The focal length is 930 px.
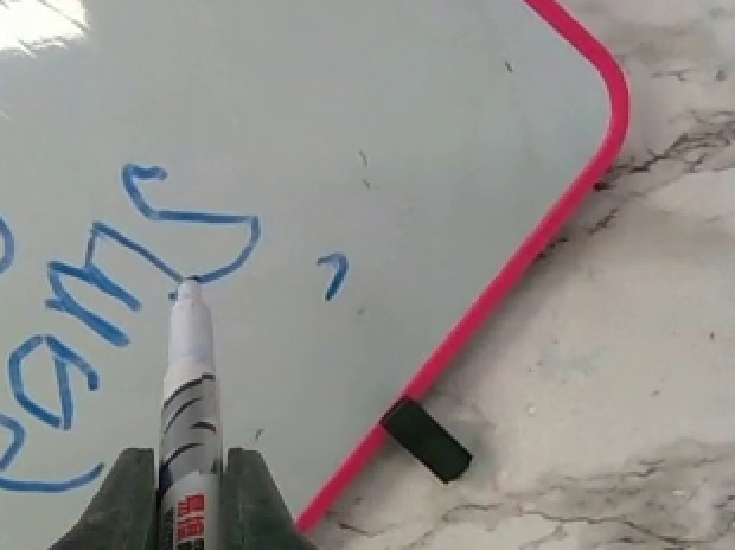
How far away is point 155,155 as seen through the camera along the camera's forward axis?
0.974ft

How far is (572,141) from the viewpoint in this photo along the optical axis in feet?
1.02

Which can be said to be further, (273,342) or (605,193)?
(605,193)

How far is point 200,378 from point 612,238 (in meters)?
0.20

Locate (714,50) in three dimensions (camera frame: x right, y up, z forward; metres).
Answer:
(0.113, 0.073, 0.330)

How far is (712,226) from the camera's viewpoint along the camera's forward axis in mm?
314

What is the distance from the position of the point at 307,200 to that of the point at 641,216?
4.37 inches

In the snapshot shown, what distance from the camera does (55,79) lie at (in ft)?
0.96

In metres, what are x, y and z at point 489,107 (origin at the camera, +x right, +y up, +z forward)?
(0.037, 0.052, 0.306)

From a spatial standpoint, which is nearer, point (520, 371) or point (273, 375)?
point (273, 375)

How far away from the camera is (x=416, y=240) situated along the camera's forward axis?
303mm

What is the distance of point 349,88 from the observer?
0.30 meters

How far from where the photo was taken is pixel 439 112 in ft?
1.00

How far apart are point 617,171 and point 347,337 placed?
4.29 inches

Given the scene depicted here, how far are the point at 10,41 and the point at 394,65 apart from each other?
0.12m

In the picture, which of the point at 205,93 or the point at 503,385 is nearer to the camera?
the point at 205,93

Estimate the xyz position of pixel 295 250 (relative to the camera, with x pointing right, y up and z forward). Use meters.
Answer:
(-0.024, 0.008, 0.300)

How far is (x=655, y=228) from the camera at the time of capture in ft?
1.05

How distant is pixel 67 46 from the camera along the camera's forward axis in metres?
0.29

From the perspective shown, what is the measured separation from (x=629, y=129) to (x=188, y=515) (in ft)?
0.83

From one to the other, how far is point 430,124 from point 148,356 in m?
0.12
